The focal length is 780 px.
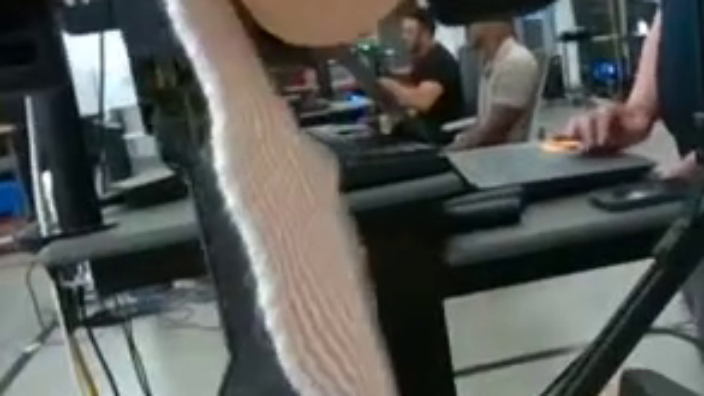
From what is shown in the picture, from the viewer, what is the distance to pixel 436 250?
865 millimetres

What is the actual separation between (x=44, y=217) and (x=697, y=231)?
2.216ft

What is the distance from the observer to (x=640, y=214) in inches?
34.14

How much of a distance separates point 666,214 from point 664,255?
13.20 inches

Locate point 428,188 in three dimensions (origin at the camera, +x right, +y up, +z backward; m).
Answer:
(0.084, 0.010, -0.847)

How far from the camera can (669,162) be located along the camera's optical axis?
1.02 m

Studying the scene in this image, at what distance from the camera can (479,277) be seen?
2.831 ft

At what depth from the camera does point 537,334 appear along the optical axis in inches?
117.81

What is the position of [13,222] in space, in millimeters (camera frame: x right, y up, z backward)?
(-2260, -169, -5358)

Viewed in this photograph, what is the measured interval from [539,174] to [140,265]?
0.53 metres

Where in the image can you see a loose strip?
(313,284)

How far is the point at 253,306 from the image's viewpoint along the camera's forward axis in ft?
1.90

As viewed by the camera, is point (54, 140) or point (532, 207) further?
point (532, 207)

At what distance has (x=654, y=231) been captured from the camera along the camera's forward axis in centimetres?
85.6

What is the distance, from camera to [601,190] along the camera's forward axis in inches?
39.10

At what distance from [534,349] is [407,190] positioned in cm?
218.4
